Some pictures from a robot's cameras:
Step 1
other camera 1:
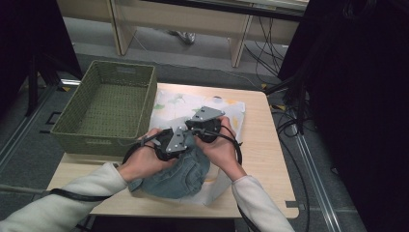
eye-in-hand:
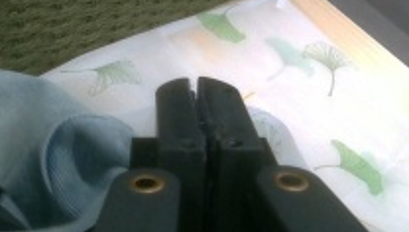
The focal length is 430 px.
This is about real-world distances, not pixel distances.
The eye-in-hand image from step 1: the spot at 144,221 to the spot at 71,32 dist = 26 centimeters
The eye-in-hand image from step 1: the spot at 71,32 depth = 29 centimeters
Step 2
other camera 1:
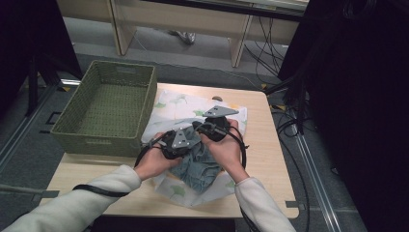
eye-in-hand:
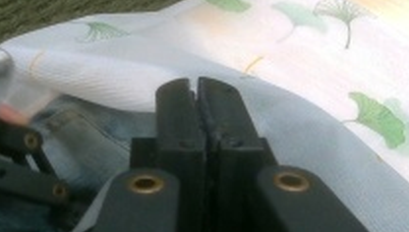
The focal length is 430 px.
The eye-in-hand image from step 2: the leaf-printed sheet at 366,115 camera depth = 34 centimeters
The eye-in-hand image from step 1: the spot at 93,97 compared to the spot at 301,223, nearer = the spot at 301,223
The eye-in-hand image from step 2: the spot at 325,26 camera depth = 39 centimeters
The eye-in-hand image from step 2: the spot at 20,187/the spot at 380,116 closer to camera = the spot at 20,187
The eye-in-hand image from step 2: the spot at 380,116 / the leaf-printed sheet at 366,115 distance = 1 centimeter
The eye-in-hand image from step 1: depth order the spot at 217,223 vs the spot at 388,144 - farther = the spot at 388,144
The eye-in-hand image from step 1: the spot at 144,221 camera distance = 6 centimeters
